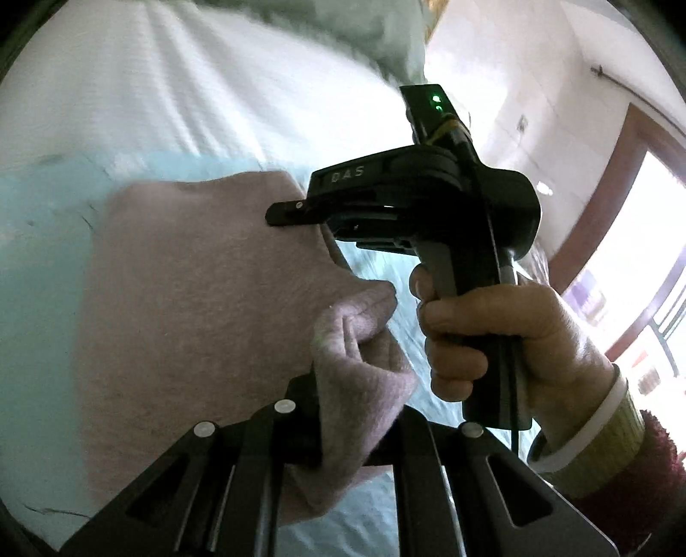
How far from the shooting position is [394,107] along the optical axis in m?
0.507

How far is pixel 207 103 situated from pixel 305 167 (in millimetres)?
217

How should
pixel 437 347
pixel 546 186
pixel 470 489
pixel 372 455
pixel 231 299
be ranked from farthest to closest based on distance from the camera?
pixel 546 186 → pixel 231 299 → pixel 437 347 → pixel 372 455 → pixel 470 489

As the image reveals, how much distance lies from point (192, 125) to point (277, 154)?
6.56 inches

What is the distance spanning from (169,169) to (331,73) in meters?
0.342

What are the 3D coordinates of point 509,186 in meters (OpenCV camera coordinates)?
(0.074, -0.044, 0.091)

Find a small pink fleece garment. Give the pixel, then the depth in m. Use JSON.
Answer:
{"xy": [197, 300], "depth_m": 0.153}

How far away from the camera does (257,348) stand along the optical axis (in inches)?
5.56

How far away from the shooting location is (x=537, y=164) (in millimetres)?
1283

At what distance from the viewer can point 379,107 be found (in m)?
0.486

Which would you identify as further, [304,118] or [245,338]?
[304,118]

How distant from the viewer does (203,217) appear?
0.189 meters

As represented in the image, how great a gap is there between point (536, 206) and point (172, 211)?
253mm

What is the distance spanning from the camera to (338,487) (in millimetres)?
74

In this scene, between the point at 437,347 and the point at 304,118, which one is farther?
the point at 304,118

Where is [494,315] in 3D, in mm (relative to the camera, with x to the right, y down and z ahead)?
(63, 11, 95)

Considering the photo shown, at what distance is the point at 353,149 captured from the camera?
1.703 feet

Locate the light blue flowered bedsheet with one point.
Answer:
(39, 240)

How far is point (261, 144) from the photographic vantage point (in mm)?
401
